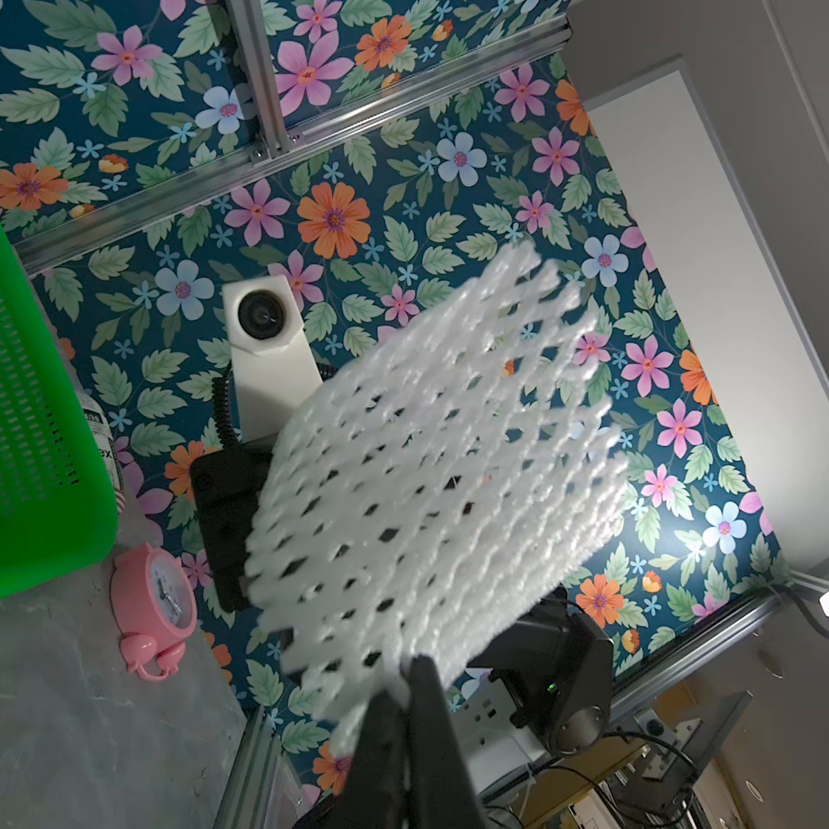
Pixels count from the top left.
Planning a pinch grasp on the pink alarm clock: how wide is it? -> 99 mm.
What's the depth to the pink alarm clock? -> 525 mm.
